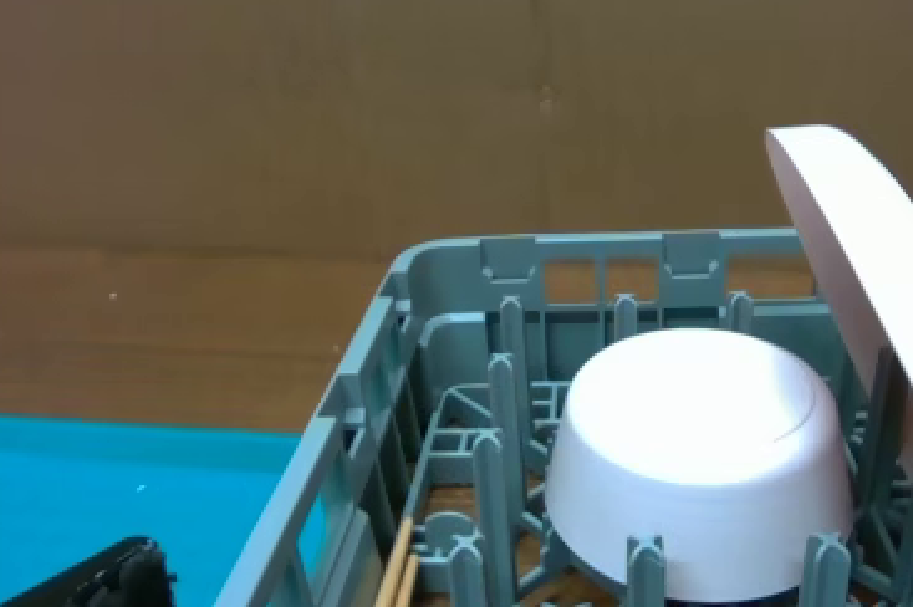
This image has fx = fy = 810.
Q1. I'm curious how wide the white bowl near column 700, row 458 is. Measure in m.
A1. approximately 0.103 m

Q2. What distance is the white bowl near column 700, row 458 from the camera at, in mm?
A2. approximately 261 mm

